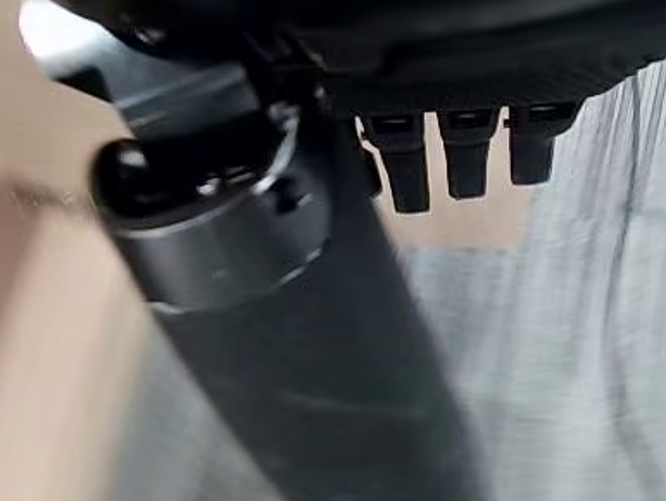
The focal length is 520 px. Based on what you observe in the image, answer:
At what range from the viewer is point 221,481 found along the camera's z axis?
22.07 inches

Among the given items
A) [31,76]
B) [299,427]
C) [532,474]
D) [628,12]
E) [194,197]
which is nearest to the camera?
[628,12]

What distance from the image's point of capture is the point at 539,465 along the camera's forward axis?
1.584 feet

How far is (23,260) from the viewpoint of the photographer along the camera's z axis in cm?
56.8

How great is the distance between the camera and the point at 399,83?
6.4 centimetres

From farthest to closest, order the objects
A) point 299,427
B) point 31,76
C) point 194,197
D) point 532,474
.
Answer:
point 532,474 > point 31,76 > point 299,427 > point 194,197

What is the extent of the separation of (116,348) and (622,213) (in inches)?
21.89

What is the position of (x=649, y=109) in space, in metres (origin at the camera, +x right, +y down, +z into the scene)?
(0.341, -0.152, 0.517)

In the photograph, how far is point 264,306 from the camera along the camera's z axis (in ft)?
0.248

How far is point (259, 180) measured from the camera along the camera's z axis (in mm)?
67

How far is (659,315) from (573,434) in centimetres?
14.7

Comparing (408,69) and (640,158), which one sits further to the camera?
(640,158)

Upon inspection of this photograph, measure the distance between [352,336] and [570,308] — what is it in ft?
1.594

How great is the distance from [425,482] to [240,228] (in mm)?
69

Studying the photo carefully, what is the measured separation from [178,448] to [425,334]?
1.800 feet

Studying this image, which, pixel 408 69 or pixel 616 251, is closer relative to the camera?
pixel 408 69

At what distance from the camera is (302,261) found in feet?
0.240

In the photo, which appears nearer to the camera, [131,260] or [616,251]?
[131,260]

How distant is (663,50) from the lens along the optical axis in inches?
2.19

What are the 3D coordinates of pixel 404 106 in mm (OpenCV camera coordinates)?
(10, -20, 69)

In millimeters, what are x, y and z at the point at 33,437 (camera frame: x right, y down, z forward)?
(-282, 179, 538)

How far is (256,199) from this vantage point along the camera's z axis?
0.219ft
